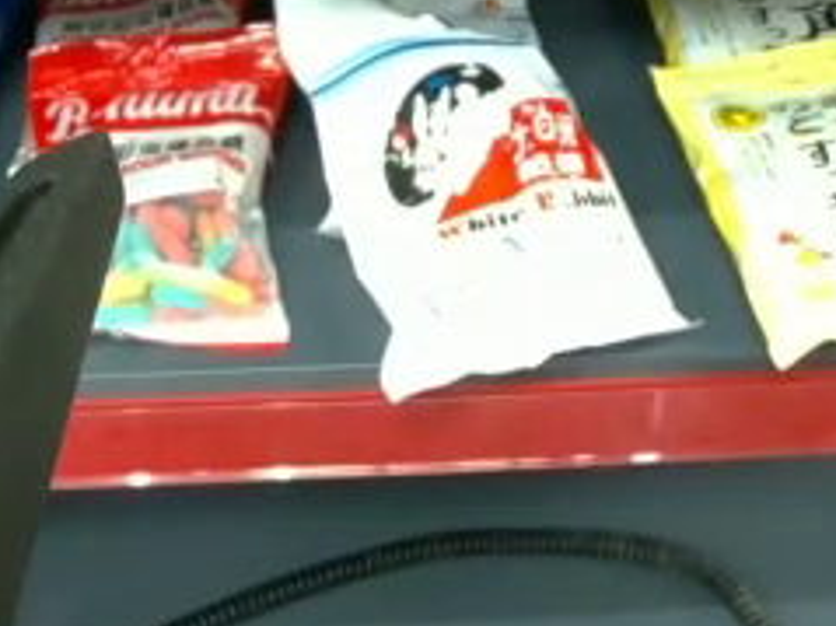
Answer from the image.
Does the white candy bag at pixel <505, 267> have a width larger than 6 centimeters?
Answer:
Yes.
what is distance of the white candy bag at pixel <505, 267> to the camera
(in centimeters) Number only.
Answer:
45.7
